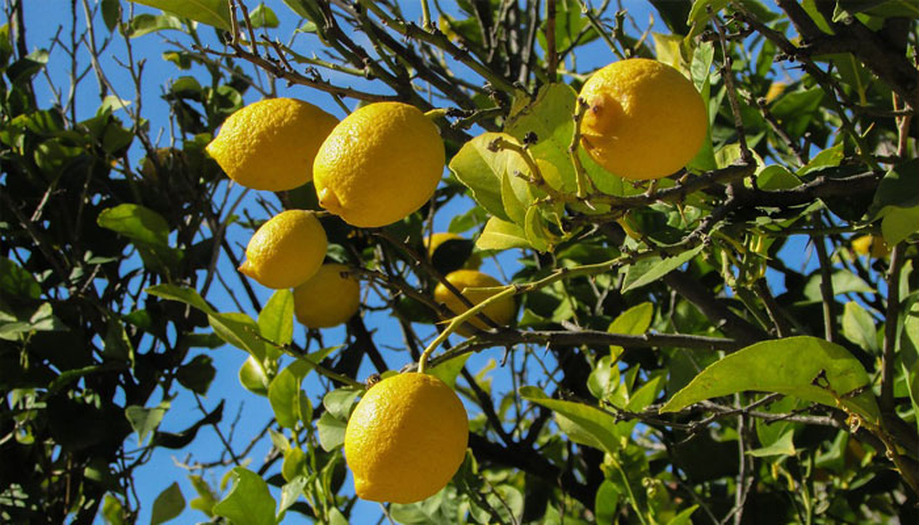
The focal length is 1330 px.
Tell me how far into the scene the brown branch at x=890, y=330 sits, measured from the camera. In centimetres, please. 89.3
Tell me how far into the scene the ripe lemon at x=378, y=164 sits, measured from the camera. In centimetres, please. 74.8
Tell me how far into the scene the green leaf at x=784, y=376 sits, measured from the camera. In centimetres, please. 73.9
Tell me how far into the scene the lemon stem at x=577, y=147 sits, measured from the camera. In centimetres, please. 69.6
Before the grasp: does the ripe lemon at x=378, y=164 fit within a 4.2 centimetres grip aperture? No.
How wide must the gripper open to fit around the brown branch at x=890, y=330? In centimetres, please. 1.0
